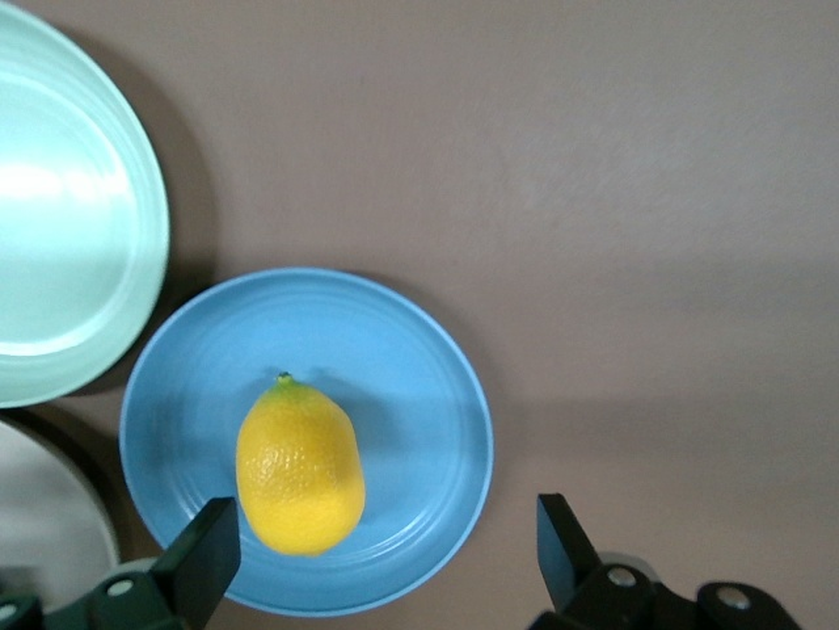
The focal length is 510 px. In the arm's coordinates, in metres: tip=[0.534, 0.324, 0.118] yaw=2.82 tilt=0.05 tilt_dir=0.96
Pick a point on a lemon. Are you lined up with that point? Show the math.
Lemon: pixel (300, 463)
Spot straight below the gripper: (403, 392)
Error right in the image ≈ -0.046 m
Error up in the image ≈ -0.017 m
Image right, in the arm's axes = (cos(yaw), sin(yaw)) = (cos(2.82), sin(2.82)) = (-0.949, 0.316)
Image up, in the arm's axes = (-sin(yaw), cos(yaw)) = (-0.316, -0.949)
Move = error right × image right + error up × image up = -0.046 × (-0.949, 0.316) + (-0.017) × (-0.316, -0.949) = (0.049, 0.002) m
Target = tip + move = (0.534, 0.324) + (0.049, 0.002) = (0.583, 0.326) m
Length of the move = √(0.049² + 0.002²) = 0.049 m
Lined up (within 0.02 m)? 0.049 ≥ 0.02, so no
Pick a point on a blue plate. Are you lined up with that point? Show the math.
Blue plate: pixel (420, 381)
Spot straight below the gripper: (403, 392)
Error right in the image ≈ 0.009 m
Error up in the image ≈ 0.007 m
Image right, in the arm's axes = (cos(yaw), sin(yaw)) = (cos(2.82), sin(2.82)) = (-0.949, 0.316)
Image up, in the arm's axes = (-sin(yaw), cos(yaw)) = (-0.316, -0.949)
Move = error right × image right + error up × image up = 0.009 × (-0.949, 0.316) + 0.007 × (-0.316, -0.949) = (-0.011, -0.004) m
Target = tip + move = (0.534, 0.324) + (-0.011, -0.004) = (0.523, 0.320) m
Length of the move = √((-0.011)² + (-0.004)²) = 0.012 m
Lined up (within 0.02 m)? 0.012 < 0.02, so yes
